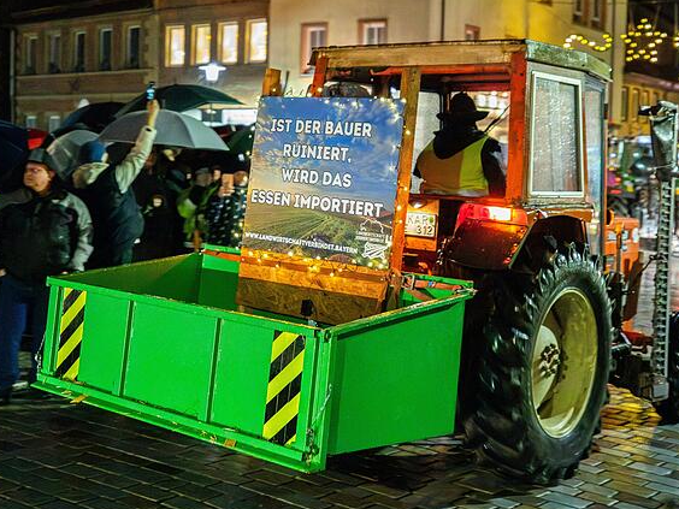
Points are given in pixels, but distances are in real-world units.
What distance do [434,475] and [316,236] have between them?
162 cm

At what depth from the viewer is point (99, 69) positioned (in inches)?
1673

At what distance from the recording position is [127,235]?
30.7 feet

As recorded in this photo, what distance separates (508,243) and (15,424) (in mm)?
3711

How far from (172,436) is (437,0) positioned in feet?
78.3

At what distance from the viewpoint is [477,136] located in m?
7.02

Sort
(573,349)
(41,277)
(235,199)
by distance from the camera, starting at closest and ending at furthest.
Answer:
(573,349)
(41,277)
(235,199)

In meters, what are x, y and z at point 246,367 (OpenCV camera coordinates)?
(-0.46, 0.56, 5.41)

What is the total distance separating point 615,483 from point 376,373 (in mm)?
2007

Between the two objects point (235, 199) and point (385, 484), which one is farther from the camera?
point (235, 199)

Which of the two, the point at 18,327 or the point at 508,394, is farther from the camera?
the point at 18,327

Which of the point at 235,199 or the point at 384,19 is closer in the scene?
the point at 235,199

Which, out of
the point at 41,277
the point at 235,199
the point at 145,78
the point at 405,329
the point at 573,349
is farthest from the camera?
the point at 145,78

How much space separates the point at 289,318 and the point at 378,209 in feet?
3.38

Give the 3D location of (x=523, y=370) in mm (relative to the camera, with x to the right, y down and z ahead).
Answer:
(1000, 630, 5859)

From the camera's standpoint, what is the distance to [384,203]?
603 cm

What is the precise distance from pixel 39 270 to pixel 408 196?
3.07m

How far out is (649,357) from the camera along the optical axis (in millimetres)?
7476

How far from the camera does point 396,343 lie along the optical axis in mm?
5406

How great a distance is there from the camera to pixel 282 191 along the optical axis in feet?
21.3

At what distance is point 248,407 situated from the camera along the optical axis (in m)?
5.36

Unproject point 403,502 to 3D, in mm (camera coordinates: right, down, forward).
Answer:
(356, 1369, 5960)

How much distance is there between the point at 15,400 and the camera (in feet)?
27.1
